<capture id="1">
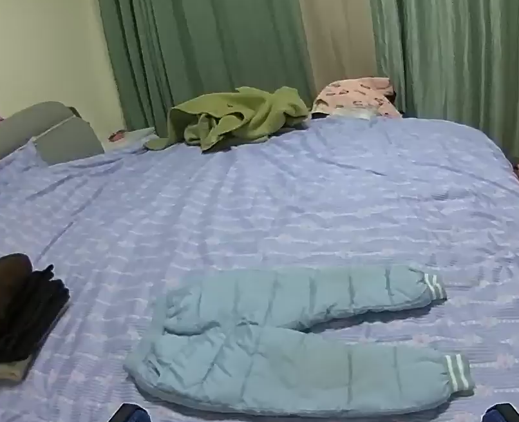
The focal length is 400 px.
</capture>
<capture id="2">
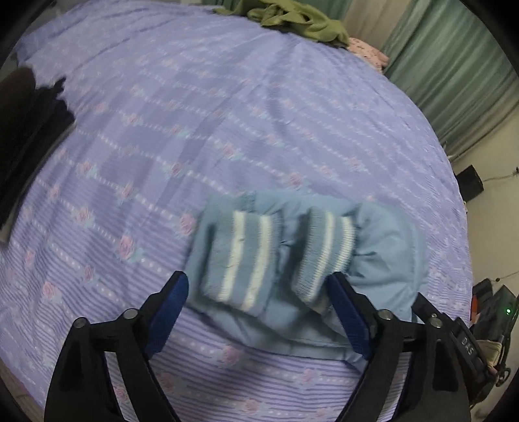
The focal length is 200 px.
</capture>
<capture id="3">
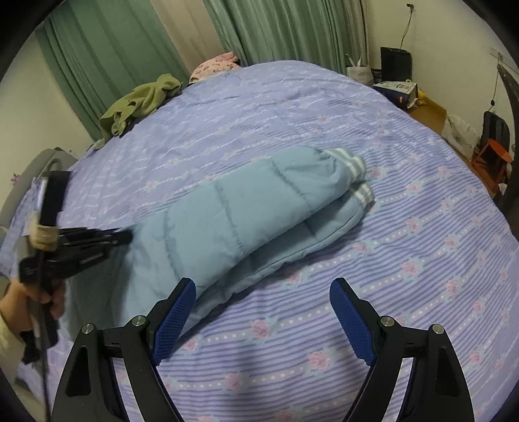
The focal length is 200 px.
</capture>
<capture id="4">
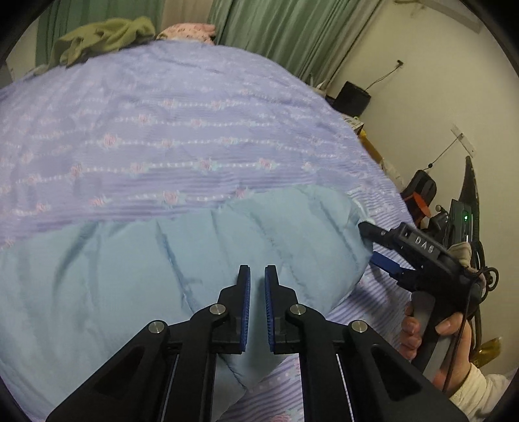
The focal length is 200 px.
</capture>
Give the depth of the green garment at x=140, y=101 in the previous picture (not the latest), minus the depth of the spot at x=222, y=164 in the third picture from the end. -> 0.56 m
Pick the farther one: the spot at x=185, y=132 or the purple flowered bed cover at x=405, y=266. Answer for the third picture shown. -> the spot at x=185, y=132
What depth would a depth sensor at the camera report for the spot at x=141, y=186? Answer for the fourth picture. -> 0.19 m
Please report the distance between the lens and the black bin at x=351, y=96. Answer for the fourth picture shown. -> 1.62 m
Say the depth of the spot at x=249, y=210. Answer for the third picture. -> 0.19 m
